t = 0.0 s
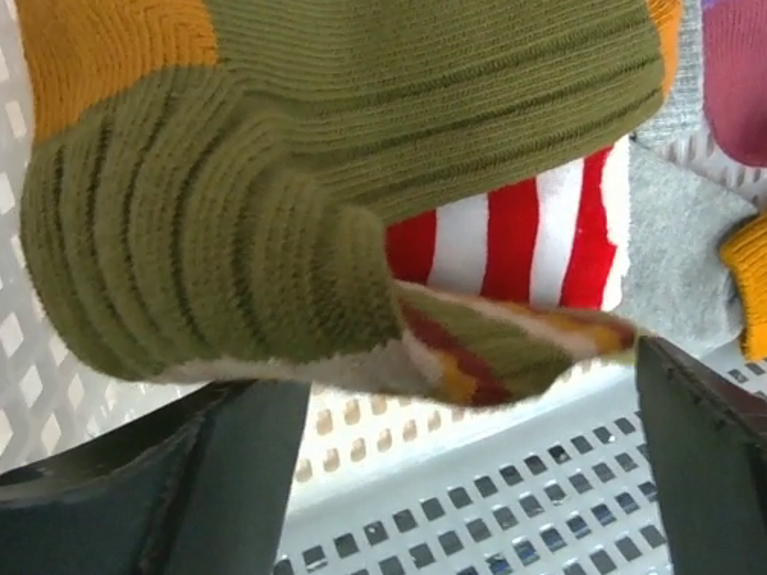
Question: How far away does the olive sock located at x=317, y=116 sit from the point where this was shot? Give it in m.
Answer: 0.142m

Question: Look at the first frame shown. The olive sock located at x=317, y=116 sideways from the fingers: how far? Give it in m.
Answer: Left by 0.033m

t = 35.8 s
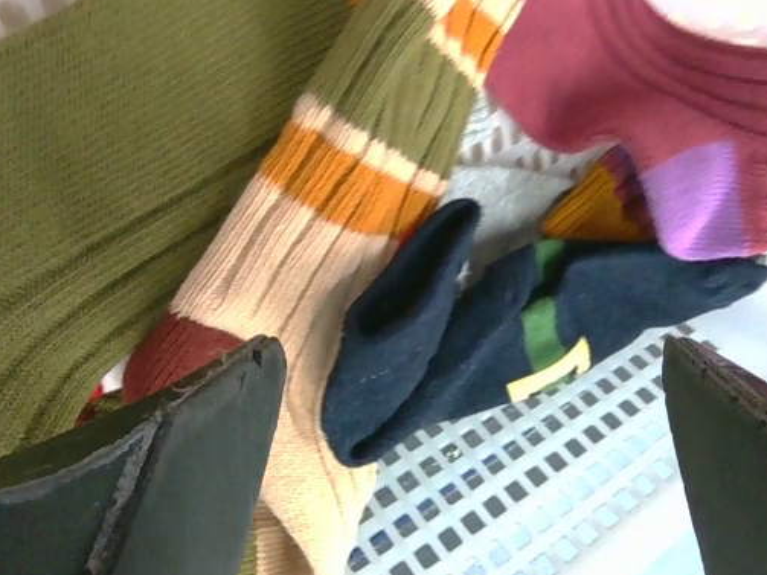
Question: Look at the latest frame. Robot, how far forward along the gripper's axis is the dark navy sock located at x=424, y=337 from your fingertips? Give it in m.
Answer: 0.026m

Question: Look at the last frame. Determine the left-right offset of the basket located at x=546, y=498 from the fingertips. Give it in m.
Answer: Right by 0.029m

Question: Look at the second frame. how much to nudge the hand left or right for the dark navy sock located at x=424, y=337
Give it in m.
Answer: Left by 0.014m

